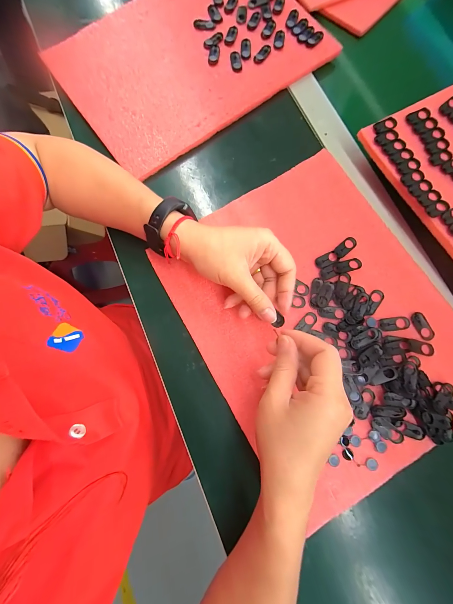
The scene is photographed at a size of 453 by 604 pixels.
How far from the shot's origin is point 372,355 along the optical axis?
26.1 centimetres

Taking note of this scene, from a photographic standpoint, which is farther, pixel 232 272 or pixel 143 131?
pixel 143 131

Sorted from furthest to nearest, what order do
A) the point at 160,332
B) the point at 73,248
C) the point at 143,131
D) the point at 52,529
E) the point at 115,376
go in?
the point at 73,248, the point at 143,131, the point at 160,332, the point at 115,376, the point at 52,529

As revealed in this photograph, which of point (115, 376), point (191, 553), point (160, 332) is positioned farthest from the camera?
point (191, 553)

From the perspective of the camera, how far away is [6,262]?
0.664 feet

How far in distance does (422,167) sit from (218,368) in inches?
12.56

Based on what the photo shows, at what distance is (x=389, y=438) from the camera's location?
0.247 meters

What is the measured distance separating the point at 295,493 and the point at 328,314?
0.172 m

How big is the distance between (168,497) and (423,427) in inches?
19.92

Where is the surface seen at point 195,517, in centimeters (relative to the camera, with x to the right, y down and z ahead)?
(-5.8, 40.8, 46.5)

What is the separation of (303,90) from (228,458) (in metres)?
0.480

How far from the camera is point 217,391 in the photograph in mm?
267

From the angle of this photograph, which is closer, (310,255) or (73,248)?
(310,255)

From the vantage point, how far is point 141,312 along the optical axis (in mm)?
287

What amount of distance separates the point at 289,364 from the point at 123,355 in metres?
0.179

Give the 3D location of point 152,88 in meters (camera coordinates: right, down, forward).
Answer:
(-0.101, -0.291, 0.335)

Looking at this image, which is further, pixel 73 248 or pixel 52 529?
pixel 73 248

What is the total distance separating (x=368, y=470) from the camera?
0.243 metres

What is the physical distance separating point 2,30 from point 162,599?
6.564ft

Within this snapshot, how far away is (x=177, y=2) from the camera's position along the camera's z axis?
1.187ft

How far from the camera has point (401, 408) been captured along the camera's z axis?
9.88 inches

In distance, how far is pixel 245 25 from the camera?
1.150 feet

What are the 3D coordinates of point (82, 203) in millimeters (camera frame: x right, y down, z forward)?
(-162, -110, 276)
